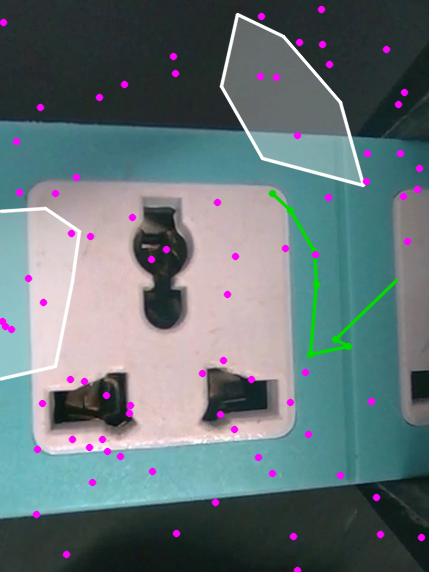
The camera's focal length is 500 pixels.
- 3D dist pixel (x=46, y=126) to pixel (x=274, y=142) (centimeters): 3.1
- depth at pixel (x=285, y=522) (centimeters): 11.0
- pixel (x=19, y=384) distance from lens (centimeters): 6.2
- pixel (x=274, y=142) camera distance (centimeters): 7.2
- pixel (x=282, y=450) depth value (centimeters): 6.8
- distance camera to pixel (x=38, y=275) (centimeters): 6.3
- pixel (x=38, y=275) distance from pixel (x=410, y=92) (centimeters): 5.6
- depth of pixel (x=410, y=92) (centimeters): 7.1
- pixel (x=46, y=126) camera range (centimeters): 6.6
